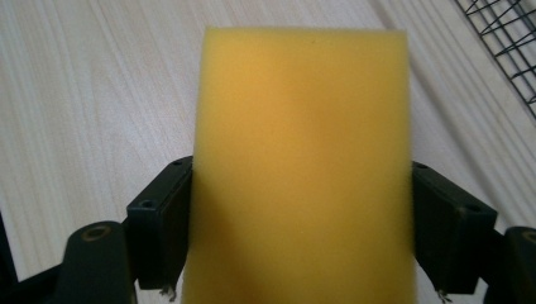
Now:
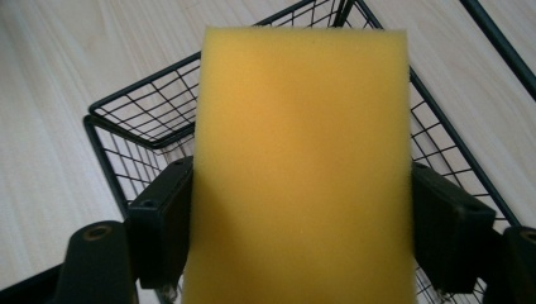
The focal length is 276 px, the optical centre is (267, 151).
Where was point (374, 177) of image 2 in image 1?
moved
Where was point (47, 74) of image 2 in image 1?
out of view
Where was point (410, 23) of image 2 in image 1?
out of view
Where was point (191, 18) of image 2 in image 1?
out of view
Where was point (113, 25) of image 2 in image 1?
out of view
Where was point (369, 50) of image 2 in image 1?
moved
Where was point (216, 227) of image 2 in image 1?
moved
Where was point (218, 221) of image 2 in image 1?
moved
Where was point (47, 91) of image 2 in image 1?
out of view
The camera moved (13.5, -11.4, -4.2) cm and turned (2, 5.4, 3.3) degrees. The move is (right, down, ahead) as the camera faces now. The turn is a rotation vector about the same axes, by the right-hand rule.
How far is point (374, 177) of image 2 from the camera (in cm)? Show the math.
Same point in image 1: it moved, so can't triangulate
Depth ≈ 8.1 cm
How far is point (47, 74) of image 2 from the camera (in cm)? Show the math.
Same point in image 1: out of view, so can't triangulate
Depth ≈ 21.3 cm
